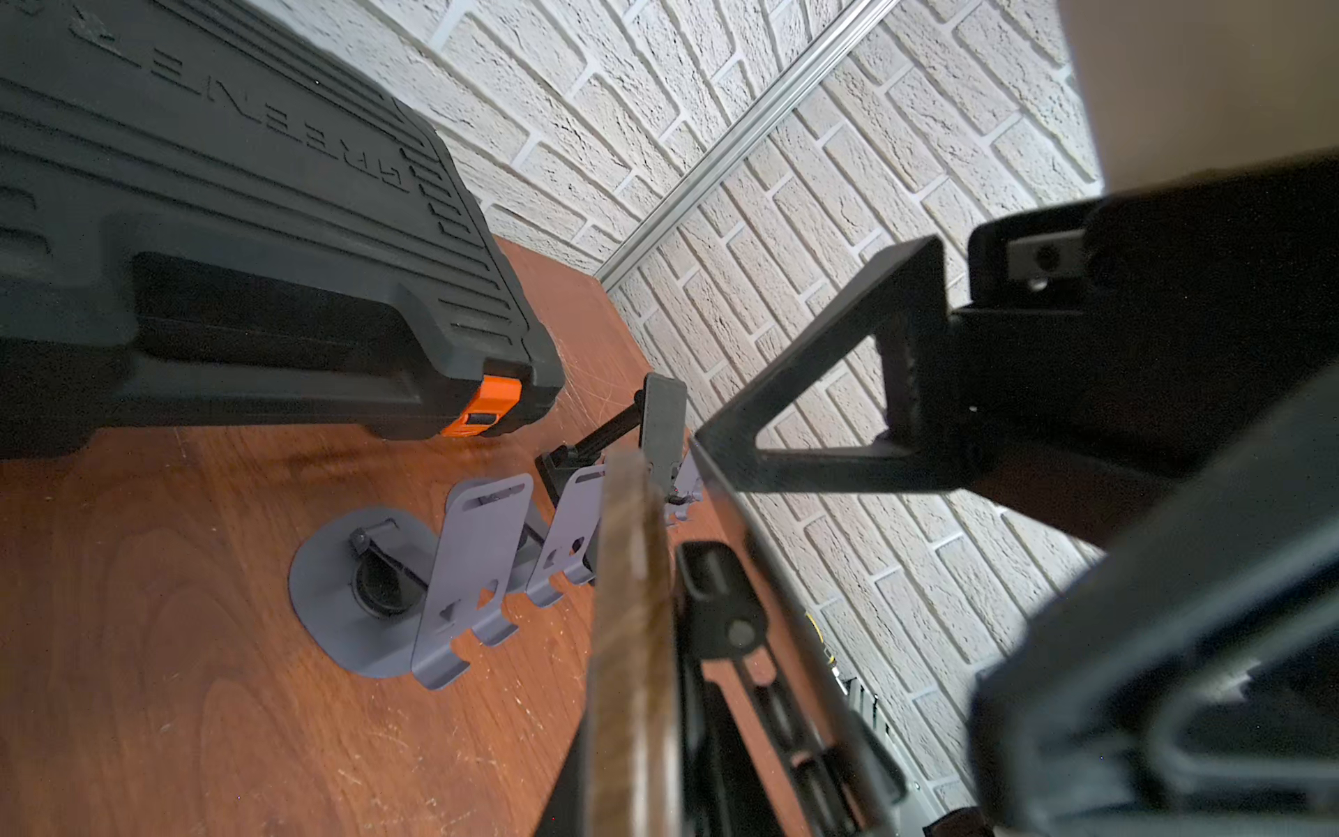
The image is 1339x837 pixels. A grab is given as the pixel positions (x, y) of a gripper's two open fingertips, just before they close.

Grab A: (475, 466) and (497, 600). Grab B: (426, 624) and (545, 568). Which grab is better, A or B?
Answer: A

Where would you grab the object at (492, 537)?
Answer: [[393, 561], [532, 531]]

